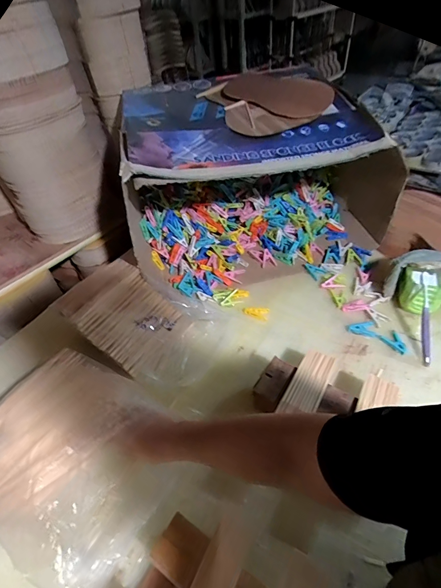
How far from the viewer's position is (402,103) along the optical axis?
162.3cm

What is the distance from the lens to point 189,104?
83.7 centimetres

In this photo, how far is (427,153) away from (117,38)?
113.6cm

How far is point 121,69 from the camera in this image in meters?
0.915

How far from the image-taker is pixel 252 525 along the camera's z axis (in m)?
0.491

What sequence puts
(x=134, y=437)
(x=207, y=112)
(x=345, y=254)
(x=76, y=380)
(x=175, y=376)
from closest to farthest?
(x=134, y=437) → (x=76, y=380) → (x=175, y=376) → (x=207, y=112) → (x=345, y=254)

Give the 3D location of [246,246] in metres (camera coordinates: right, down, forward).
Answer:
(0.073, -0.133, 0.947)

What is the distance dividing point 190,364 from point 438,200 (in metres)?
0.785

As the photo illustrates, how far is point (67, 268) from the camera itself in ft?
3.856

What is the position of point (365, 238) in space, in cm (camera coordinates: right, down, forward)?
(39.6, -15.0, 92.1)

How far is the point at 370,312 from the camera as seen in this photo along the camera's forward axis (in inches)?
29.32

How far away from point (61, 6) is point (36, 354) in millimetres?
845

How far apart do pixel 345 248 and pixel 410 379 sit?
0.383 m

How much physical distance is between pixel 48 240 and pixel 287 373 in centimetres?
77.0

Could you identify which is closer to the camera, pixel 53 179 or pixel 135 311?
pixel 135 311

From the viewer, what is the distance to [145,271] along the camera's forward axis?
2.423 feet

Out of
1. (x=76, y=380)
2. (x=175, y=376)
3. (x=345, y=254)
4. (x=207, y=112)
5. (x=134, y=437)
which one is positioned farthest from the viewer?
(x=345, y=254)

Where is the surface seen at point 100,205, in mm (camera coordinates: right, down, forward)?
(-355, -261, 992)

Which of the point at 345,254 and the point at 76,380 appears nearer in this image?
the point at 76,380

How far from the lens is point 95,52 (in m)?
0.873

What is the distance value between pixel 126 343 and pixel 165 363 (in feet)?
0.279

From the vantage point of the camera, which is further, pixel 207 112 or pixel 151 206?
pixel 151 206

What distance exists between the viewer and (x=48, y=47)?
737mm
